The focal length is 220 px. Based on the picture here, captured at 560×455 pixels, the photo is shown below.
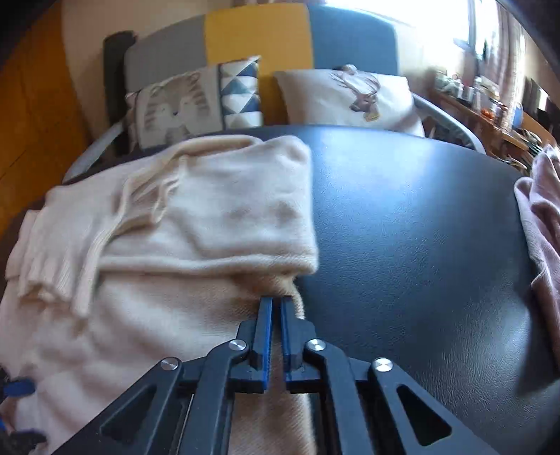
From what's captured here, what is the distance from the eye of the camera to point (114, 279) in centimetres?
12.9

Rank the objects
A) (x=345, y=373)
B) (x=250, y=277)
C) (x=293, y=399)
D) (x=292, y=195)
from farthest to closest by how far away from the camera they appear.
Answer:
(x=292, y=195)
(x=250, y=277)
(x=293, y=399)
(x=345, y=373)

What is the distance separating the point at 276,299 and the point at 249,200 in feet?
0.280

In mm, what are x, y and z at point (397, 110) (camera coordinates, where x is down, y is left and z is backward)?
(-395, -387, -572)

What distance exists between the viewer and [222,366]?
62mm

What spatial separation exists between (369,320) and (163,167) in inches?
9.37

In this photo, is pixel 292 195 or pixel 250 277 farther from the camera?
pixel 292 195

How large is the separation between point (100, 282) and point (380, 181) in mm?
292

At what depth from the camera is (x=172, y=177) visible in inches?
7.66

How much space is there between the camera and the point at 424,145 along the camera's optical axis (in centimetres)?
30.1

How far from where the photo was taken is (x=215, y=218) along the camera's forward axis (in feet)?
0.542

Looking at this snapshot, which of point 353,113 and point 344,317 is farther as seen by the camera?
point 353,113

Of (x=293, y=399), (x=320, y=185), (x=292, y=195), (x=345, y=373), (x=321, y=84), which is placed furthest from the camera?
(x=321, y=84)

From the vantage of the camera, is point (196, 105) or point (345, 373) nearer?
point (345, 373)

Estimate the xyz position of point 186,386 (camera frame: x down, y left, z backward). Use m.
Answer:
(0.056, 0.033, -0.057)

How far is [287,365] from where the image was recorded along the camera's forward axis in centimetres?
6.9

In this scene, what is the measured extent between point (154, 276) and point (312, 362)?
0.121 metres

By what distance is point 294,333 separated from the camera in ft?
0.283

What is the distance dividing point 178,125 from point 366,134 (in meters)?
0.571

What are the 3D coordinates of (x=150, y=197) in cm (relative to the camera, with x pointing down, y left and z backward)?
(-3.1, 12.1, -17.9)

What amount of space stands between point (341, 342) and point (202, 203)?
0.501 feet

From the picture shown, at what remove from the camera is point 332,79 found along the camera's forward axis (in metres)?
0.560

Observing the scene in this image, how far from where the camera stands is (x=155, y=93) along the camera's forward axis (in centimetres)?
55.5
